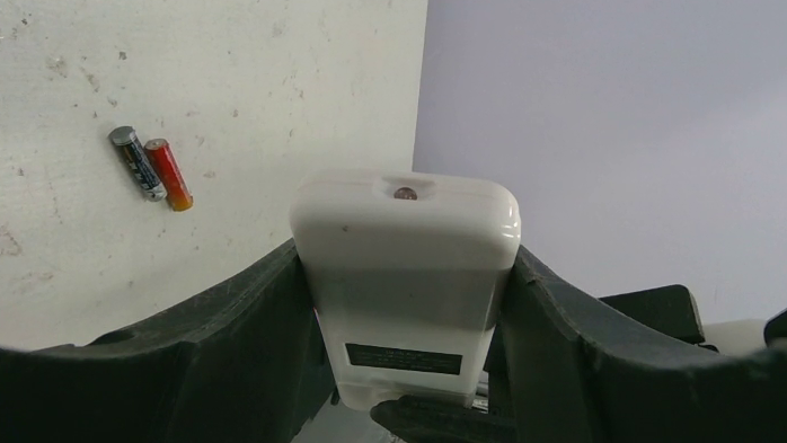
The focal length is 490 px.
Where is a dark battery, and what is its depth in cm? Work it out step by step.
Location: (123, 138)
Edges: (117, 127), (162, 199)
Size in pixels = √((162 - 117)² + (199 - 127)²) = 85 px
Real size ≈ 4.2 cm
Distance = focal length × real size / size in pixels = 490 × 4.2 / 85 = 24.2 cm
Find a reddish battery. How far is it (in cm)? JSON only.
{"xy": [157, 147], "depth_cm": 24.6}
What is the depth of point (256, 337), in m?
0.092
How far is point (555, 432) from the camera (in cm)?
8.1
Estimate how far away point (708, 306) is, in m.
0.792
